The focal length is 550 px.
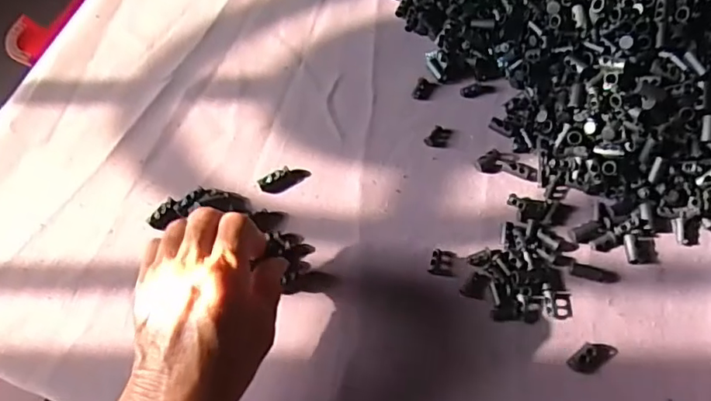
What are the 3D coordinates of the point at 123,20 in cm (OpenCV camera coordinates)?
(-19.6, -15.2, 46.7)

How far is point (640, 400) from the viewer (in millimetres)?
319

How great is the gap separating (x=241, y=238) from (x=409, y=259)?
0.406 ft

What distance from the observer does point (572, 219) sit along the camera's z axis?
14.36 inches

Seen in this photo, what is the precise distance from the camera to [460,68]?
41.6 cm

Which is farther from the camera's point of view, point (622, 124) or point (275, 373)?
point (622, 124)

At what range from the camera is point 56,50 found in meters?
0.460

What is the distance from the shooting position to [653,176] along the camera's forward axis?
0.362 meters

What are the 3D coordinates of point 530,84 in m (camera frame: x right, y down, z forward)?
(0.126, -0.084, 0.398)

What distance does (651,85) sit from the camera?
0.364 m

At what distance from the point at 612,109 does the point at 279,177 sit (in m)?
0.233

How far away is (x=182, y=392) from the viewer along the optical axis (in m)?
0.259

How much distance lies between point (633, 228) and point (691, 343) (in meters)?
0.076

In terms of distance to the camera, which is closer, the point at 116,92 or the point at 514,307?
the point at 514,307

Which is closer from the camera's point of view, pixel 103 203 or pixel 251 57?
pixel 103 203

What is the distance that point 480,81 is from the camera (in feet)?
1.362

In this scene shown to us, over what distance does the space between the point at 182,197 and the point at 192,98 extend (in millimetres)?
89

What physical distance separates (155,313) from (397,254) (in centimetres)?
15.9

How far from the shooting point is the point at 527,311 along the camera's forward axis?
341mm

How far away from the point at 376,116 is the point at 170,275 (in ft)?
0.661

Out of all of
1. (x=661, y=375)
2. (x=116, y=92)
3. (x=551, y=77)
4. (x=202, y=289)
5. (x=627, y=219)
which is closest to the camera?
(x=202, y=289)

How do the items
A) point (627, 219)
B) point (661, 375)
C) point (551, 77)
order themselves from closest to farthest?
point (661, 375)
point (627, 219)
point (551, 77)

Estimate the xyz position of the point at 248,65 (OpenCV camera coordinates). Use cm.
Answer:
(-8.5, -10.7, 43.9)
